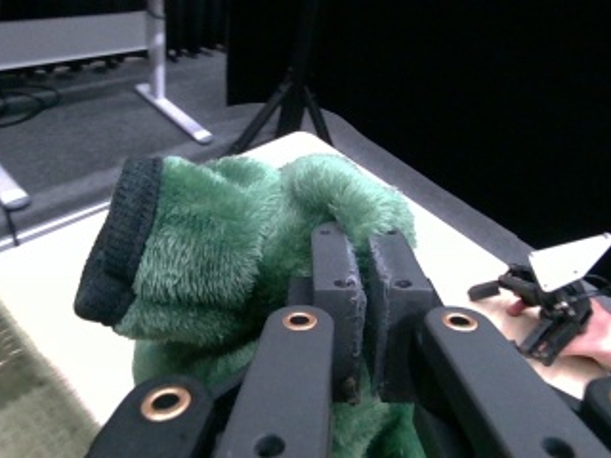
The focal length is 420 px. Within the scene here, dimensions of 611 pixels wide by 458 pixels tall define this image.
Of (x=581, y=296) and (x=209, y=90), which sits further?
(x=209, y=90)

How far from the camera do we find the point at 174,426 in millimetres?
53

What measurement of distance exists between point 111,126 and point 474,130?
54.43 inches

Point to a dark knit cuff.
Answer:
(117, 239)

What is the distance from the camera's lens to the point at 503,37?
1.084 m

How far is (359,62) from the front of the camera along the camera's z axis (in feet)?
4.914

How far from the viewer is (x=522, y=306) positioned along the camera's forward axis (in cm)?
54.1

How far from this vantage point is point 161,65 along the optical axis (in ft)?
5.799

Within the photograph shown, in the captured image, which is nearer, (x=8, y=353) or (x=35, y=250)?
(x=8, y=353)

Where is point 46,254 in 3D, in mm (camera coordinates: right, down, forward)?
(-288, 29, 467)

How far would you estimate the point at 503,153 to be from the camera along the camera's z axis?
1.200 metres

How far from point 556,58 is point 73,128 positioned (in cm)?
165.8

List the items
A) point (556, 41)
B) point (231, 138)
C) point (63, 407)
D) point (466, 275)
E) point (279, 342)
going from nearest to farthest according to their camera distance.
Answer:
point (279, 342), point (63, 407), point (466, 275), point (556, 41), point (231, 138)

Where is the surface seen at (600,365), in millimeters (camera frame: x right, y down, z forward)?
(386, 179, 526)

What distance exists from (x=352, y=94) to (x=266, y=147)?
98.0 centimetres

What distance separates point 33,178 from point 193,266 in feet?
5.217

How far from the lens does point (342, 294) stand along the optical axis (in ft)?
0.264

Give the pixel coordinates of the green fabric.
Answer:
[228, 237]

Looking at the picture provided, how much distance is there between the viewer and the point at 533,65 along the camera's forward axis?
1050 millimetres
